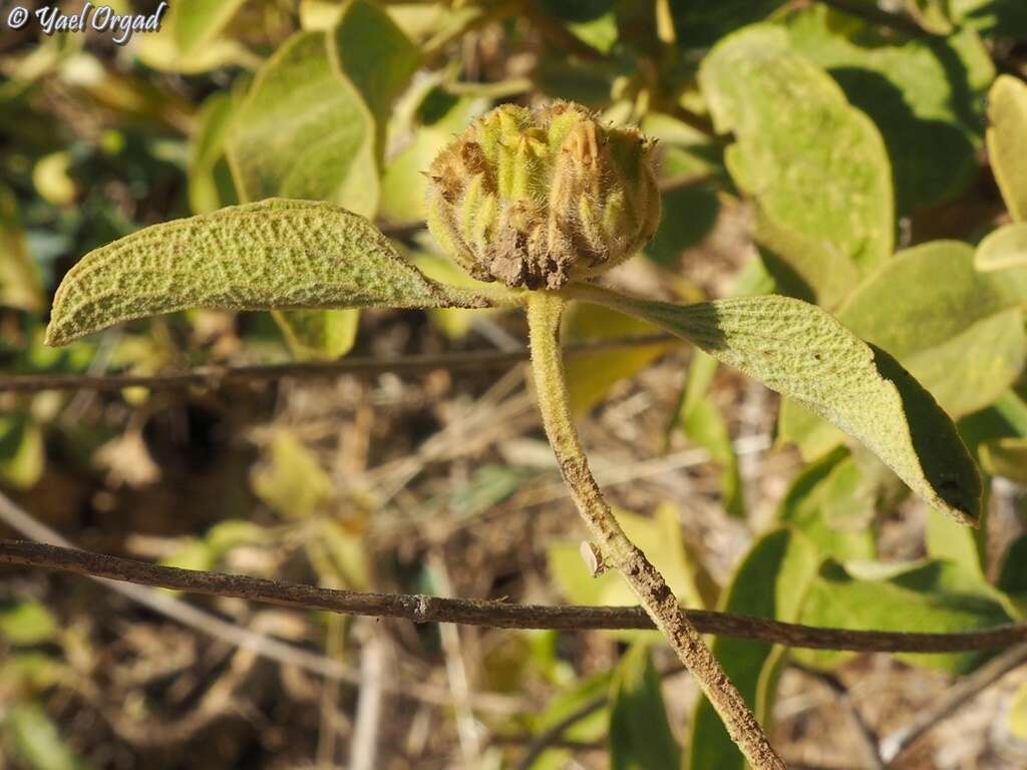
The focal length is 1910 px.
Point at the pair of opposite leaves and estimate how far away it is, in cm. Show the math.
Location: (384, 279)
Opposite edges: (96, 250), (945, 415)
Size in the image = √((945 - 96)² + (415 - 250)²) = 865 px
Physical size ≈ 11.3 cm
Distance = focal length · physical size / size in the image = 1910 · 11.3 / 865 = 25.0 cm
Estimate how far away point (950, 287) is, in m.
0.314
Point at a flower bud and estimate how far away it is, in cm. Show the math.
Location: (543, 196)
Opposite edges: (427, 204), (655, 188)
Size in the image = √((655 - 427)² + (204 - 188)²) = 229 px
Physical size ≈ 3.0 cm
Distance = focal length · physical size / size in the image = 1910 · 3.0 / 229 = 25.0 cm
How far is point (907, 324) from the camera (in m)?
0.310
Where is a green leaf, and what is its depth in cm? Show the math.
Location: (245, 267)
Opposite edges: (62, 283), (478, 295)
Size in the image = √((478 - 62)² + (295 - 283)²) = 416 px
Physical size ≈ 5.4 cm
Distance = focal length · physical size / size in the image = 1910 · 5.4 / 416 = 24.8 cm
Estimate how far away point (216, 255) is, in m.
0.247
